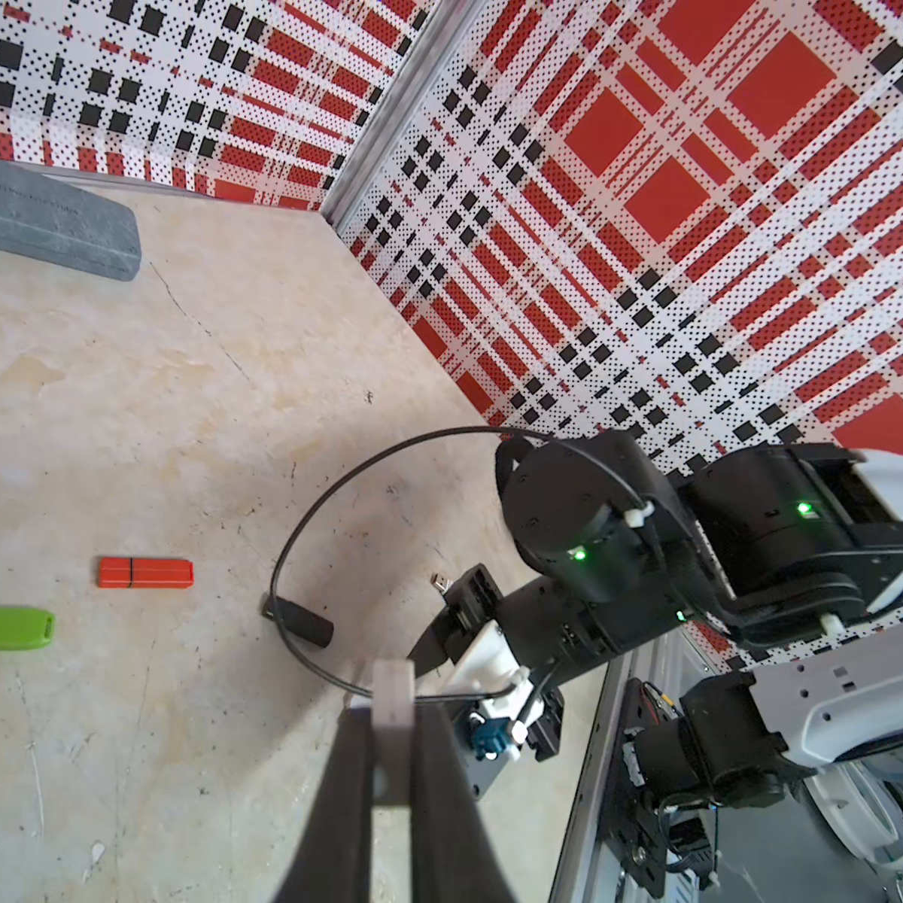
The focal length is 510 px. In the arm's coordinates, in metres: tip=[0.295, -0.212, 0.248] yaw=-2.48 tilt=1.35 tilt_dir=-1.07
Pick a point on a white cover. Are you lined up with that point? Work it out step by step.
White cover: at (391, 685)
Spot straight below the gripper: (390, 733)
Gap right in the image ≈ -0.001 m
Gap up in the image ≈ 0.006 m
Image right, in the arm's axes = (cos(yaw), sin(yaw)) = (cos(-2.48), sin(-2.48)) = (-0.789, -0.614)
Image up, in the arm's axes = (-sin(yaw), cos(yaw)) = (0.614, -0.789)
Move = gap right × image right + gap up × image up = -0.001 × (-0.789, -0.614) + 0.006 × (0.614, -0.789) = (0.004, -0.004) m
Target = tip + move = (0.295, -0.212) + (0.004, -0.004) = (0.299, -0.216) m
Distance to move = √(0.004² + (-0.004)²) = 0.006 m
Lined up (within 0.02 m)? 0.006 < 0.02, so yes
